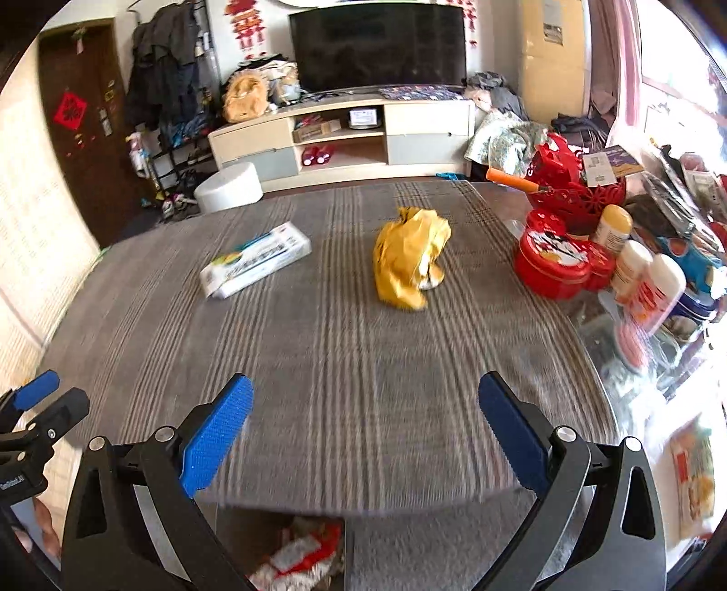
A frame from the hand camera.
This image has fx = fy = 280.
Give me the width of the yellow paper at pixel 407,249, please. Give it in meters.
0.068 m
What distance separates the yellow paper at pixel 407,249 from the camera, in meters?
0.285 m
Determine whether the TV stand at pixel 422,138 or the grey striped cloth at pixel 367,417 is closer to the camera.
the grey striped cloth
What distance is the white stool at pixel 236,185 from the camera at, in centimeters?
116.0 cm
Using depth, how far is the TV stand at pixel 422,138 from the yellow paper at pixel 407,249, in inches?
51.9 in
